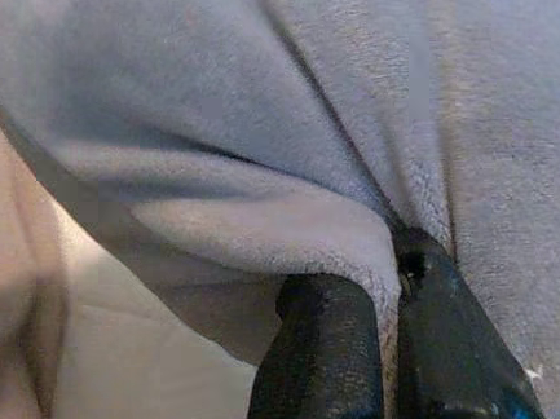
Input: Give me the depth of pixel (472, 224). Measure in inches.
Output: 3.6 in.
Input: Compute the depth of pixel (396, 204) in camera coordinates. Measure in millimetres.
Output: 95 mm.
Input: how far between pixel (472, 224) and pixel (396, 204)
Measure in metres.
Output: 0.014 m.
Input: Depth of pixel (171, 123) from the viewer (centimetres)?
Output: 10.0 cm.
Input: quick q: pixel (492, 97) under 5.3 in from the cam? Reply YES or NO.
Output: YES.
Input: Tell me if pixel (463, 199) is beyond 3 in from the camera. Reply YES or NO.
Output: YES.
